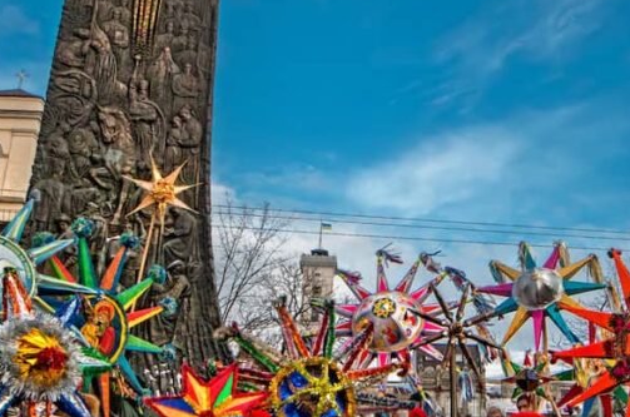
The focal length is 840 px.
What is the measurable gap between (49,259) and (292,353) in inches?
130

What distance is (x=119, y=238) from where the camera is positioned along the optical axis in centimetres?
1413

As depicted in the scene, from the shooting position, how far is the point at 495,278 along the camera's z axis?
11773mm

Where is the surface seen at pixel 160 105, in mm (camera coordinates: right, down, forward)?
(-3112, -2092, 17730)

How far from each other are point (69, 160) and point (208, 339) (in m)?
4.41

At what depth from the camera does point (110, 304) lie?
414 inches

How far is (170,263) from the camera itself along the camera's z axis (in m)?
16.5

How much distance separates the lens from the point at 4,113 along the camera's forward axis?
135ft

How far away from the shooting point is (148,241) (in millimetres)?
14278

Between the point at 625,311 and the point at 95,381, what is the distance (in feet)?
23.8

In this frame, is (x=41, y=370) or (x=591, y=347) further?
(x=591, y=347)

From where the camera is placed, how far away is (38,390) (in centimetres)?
568

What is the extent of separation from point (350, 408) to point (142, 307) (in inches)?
302

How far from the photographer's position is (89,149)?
671 inches

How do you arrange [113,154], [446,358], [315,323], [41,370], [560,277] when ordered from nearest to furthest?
[41,370] → [560,277] → [446,358] → [113,154] → [315,323]

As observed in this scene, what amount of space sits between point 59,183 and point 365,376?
31.3 feet

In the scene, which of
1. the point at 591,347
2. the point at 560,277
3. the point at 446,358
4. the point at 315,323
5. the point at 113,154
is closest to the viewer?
the point at 591,347

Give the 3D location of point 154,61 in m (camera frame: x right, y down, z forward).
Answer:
(-3.27, -3.02, 17.96)

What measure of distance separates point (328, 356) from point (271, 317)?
2276 centimetres

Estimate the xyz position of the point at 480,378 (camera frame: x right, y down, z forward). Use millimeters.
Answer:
(2490, 2572, 12387)

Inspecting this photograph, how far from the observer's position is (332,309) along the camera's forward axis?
9545mm

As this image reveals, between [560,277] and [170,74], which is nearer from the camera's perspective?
[560,277]

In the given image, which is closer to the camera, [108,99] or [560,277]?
[560,277]
